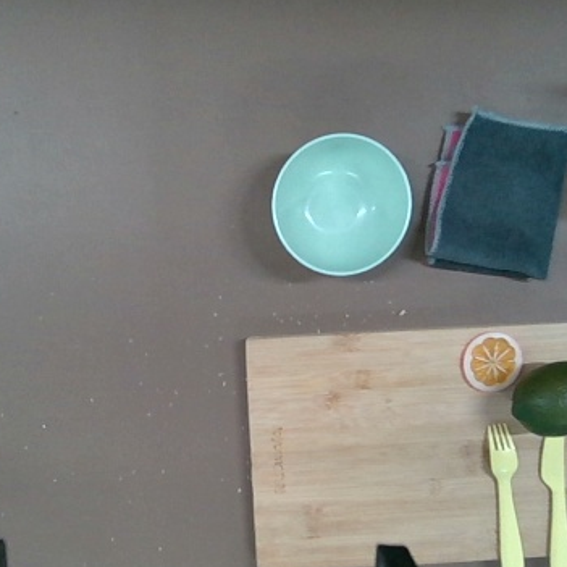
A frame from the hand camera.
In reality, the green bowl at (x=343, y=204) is 12.0 centimeters wide.
